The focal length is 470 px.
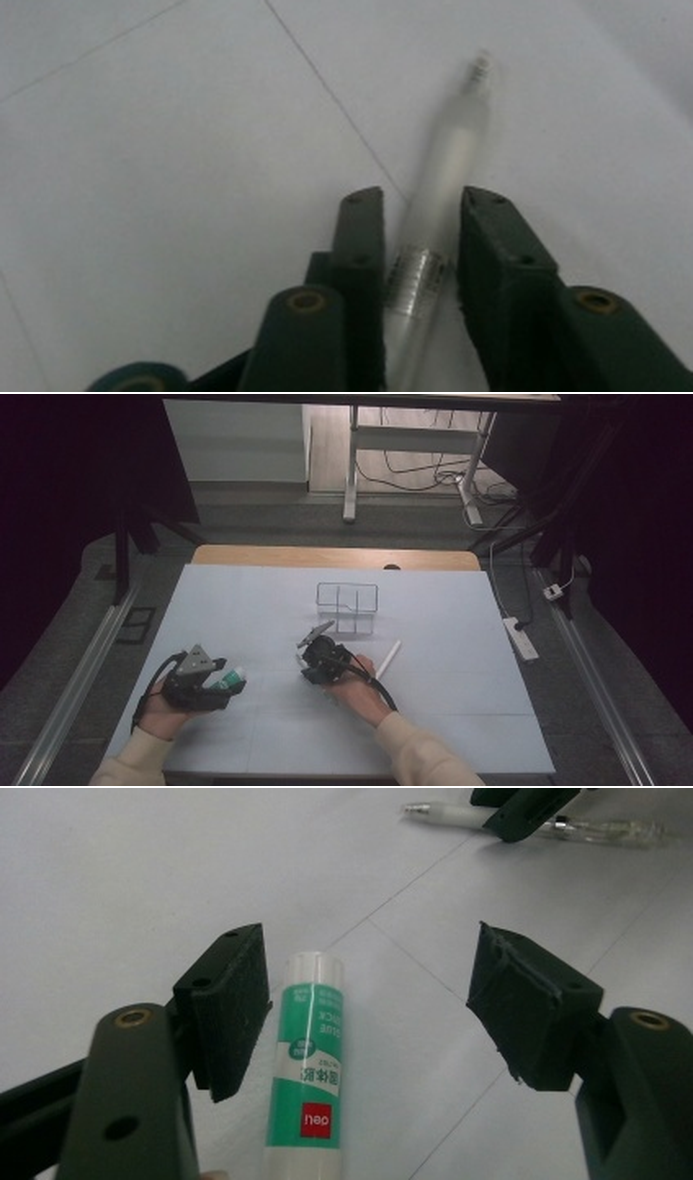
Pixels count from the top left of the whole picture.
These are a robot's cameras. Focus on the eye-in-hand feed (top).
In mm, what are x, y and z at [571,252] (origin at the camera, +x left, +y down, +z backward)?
(-53, 13, -108)

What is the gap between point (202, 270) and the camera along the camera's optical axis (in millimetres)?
116

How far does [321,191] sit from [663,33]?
0.333 feet

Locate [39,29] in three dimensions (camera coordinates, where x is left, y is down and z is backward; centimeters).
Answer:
(8.6, -4.7, -13.8)

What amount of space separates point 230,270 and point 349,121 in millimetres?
47

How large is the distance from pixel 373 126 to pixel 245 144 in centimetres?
3.3

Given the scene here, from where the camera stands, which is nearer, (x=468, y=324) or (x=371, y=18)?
(x=468, y=324)

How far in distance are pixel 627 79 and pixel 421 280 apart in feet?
0.251

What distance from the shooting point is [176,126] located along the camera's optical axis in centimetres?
12.7

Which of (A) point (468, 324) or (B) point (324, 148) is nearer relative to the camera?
(A) point (468, 324)

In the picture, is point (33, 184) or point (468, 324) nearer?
point (468, 324)

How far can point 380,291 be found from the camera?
0.074m

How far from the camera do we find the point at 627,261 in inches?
4.19

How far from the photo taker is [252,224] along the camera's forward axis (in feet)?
0.386

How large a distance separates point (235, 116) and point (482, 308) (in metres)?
0.081

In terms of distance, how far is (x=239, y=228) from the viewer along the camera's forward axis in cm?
11.8

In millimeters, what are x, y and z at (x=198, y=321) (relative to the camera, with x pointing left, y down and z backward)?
(35, 29, -113)

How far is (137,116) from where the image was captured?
0.128m

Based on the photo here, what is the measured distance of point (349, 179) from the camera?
0.119m

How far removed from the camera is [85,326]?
0.115 m
